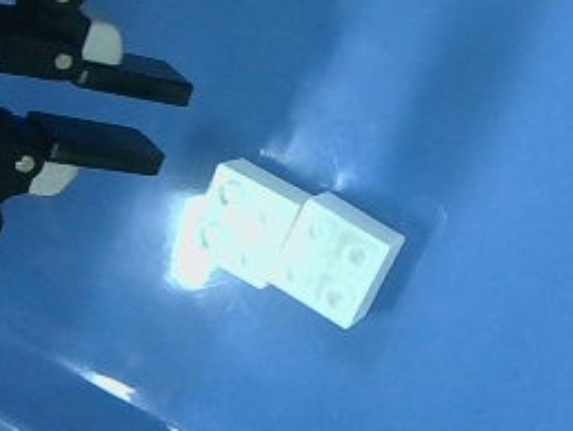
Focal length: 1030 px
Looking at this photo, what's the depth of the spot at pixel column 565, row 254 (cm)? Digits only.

32.9

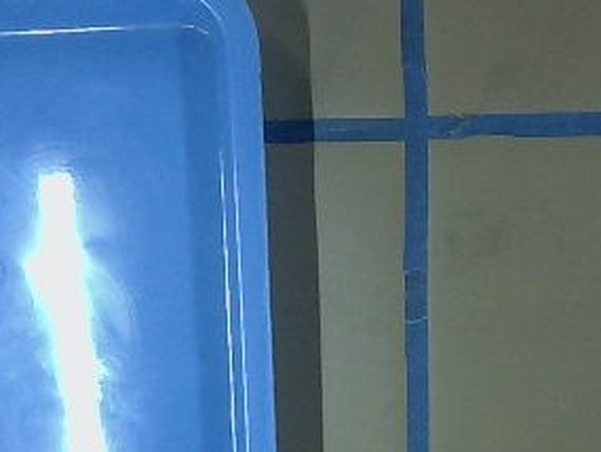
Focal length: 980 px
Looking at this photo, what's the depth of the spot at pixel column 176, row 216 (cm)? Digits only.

44.6

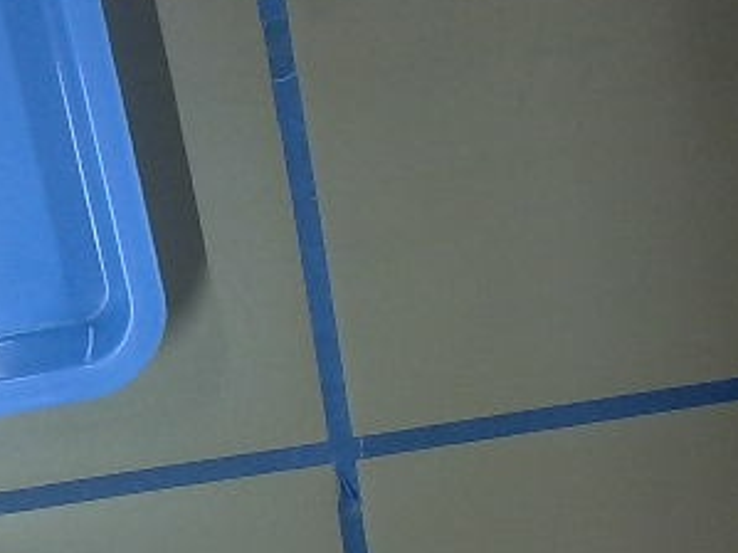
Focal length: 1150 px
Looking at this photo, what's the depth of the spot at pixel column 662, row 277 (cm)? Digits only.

47.1

